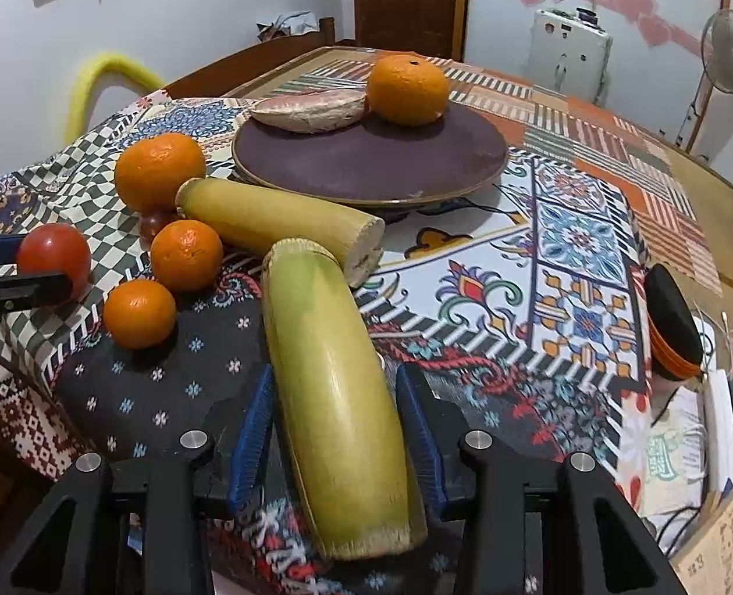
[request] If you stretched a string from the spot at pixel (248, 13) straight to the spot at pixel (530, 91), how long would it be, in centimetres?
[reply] roughly 148cm
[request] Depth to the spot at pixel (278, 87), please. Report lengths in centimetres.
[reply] roughly 85cm
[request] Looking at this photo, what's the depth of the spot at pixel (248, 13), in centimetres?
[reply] roughly 138cm
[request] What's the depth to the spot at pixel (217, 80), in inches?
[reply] roughly 30in
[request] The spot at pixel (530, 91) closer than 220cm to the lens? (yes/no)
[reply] yes
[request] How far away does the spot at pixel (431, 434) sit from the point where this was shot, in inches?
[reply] roughly 3in
